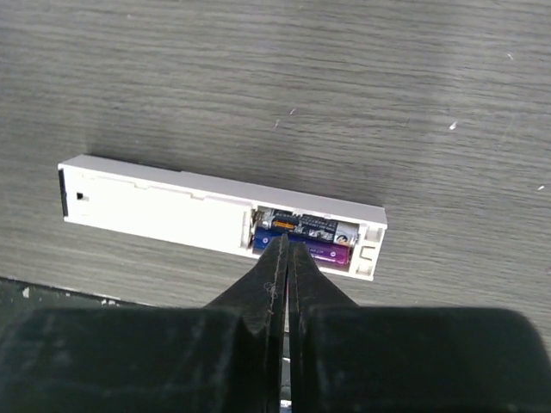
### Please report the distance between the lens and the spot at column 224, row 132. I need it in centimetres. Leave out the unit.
18

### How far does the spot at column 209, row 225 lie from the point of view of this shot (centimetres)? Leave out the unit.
17

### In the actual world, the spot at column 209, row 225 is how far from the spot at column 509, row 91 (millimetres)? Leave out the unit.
140

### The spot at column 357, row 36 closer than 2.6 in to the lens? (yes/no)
no

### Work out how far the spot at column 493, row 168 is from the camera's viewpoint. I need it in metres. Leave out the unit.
0.16

